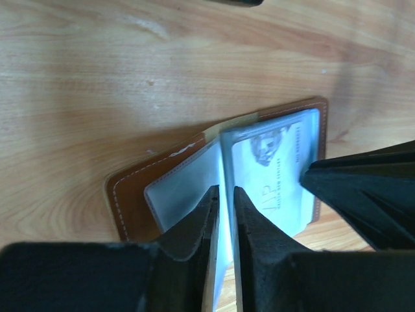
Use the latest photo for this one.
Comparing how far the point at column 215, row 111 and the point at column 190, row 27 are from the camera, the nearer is the point at column 190, row 27.
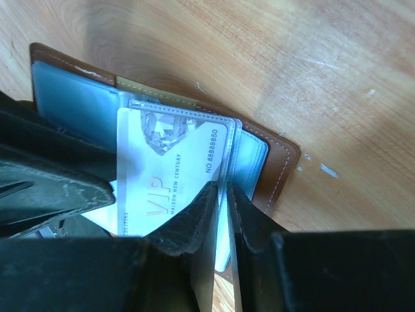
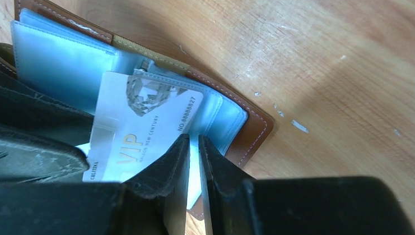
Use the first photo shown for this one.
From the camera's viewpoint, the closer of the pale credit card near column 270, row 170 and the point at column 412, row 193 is the point at column 412, row 193.
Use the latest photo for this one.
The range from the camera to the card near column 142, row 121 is 13.3 cm.
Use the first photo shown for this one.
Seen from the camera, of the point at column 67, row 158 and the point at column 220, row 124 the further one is the point at column 220, row 124.
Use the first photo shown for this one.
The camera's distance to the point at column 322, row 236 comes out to 25.6 cm.
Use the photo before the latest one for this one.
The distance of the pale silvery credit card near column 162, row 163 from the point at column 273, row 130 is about 5.9 cm.
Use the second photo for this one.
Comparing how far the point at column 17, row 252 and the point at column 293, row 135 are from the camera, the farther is the point at column 293, row 135.
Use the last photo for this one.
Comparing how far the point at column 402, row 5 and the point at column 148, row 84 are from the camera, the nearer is the point at column 402, row 5.
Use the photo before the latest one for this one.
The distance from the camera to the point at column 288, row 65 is 11.6 cm.
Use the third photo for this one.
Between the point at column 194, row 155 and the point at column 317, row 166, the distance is 7.0 cm.
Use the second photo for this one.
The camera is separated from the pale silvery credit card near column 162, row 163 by 14.7 cm.
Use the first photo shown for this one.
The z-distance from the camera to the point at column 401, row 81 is 23.3 cm.
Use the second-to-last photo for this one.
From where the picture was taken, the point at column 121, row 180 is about 15.2 cm away.
